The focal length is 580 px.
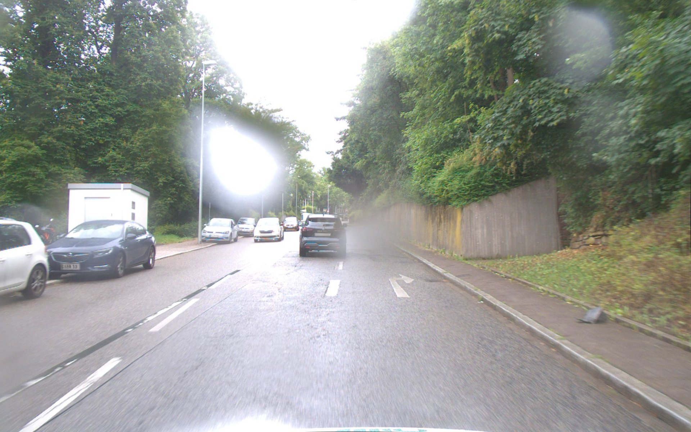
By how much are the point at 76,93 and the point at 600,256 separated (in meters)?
32.2

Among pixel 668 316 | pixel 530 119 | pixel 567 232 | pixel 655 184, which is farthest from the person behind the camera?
pixel 567 232

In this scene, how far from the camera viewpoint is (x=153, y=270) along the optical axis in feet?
57.5

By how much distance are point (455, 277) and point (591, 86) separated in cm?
545

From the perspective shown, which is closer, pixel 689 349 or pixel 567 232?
pixel 689 349

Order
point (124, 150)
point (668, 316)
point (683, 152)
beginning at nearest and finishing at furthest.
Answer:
point (668, 316), point (683, 152), point (124, 150)

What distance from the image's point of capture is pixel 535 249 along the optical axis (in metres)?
19.4

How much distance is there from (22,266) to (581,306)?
32.4 feet

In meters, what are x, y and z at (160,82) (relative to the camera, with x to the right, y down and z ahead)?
(-12.73, -8.30, 38.83)

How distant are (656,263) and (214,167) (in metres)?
42.7

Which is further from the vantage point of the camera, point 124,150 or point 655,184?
point 124,150

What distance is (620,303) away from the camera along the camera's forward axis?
28.8ft

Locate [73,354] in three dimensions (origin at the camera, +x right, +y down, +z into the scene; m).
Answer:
(-3.16, 1.53, 6.60)

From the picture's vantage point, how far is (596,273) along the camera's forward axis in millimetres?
11198

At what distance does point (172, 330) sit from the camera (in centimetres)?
788

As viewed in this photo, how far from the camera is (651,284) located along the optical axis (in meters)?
8.43

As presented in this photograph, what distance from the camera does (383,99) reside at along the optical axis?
3580 cm

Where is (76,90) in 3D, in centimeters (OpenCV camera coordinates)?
(-1625, -686, 3443)

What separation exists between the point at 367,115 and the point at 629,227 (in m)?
28.4

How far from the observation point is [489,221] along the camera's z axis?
1954 centimetres

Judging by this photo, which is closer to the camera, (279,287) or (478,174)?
(279,287)

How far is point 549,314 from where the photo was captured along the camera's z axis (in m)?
8.71

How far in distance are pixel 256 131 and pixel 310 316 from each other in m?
66.7
